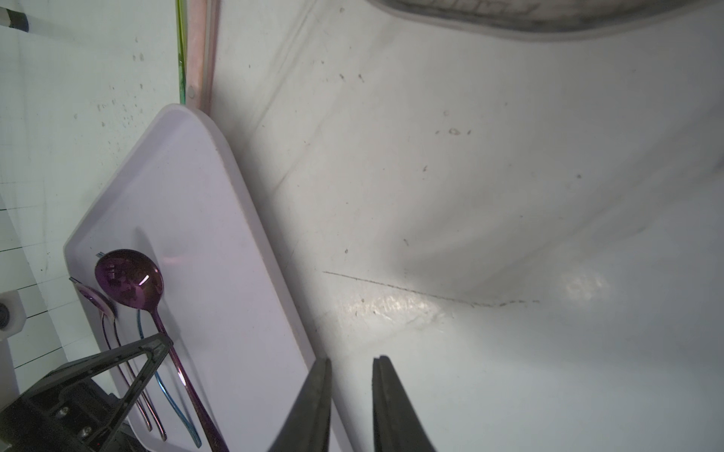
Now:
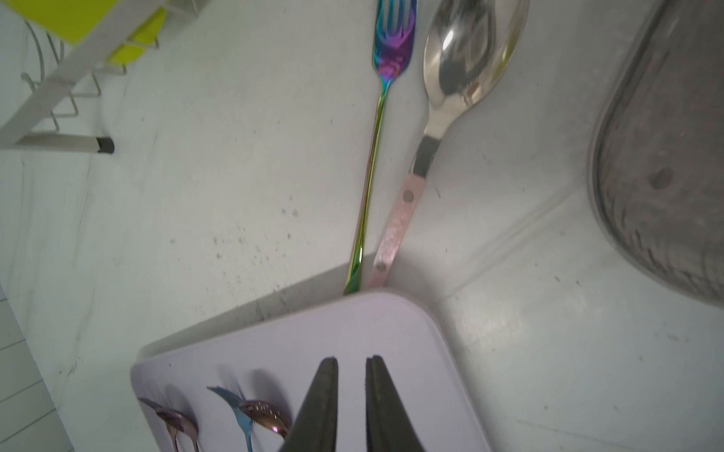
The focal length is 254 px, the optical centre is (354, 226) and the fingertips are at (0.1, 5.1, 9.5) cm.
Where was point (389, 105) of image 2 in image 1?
out of view
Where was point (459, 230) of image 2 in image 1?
[256, 37]
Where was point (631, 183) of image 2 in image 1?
out of view
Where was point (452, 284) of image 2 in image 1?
[258, 110]
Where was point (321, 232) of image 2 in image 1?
[160, 74]
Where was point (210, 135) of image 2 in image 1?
out of view
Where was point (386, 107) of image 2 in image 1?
out of view
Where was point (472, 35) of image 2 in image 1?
out of view
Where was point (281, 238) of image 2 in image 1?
[137, 91]
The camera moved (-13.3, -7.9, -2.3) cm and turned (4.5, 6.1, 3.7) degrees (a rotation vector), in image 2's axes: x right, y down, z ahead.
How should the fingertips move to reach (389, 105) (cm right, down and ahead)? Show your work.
Same point in image 1: out of view, so can't triangulate
Depth by eye ≈ 15.8 cm
Right of the camera ≈ 2.2 cm
Down from the camera ≈ -7.0 cm
From the fingertips = (right, down, depth) - fingertips = (2.2, -7.0, 15.8) - (0.1, 5.1, 9.5) = (2.1, -12.1, 6.3) cm
Between the fingers? no
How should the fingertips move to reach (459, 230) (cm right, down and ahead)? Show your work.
Same point in image 1: (256, 37)
Lens distortion: small
With the camera's turn undone = (256, 37) rotated by (-4.5, -6.1, -3.7) degrees = (218, 65)
Parallax in x = 218 - 459 = -241 px
Pixels from centre = 218 - 354 = -136 px
Depth = (focal length * move right - pixels from centre * move ahead) / parallax = (254 * (-13.3) - (-136) * (-2.3)) / (-241) = (-3378.2 - 312.8) / (-241) = -3691 / (-241) = 15.3 cm
Right of the camera = (x - centre x) * depth / focal length = (459 - 354) * 15.3 / 254 = 6.3 cm
Down from the camera = (y - centre y) * depth / focal length = (230 - 226) * 15.3 / 254 = 0.2 cm
From the fingertips = (right, down, depth) - fingertips = (6.3, 0.2, 15.3) - (0.1, 5.1, 9.5) = (6.2, -4.9, 5.8) cm
Between the fingers? no
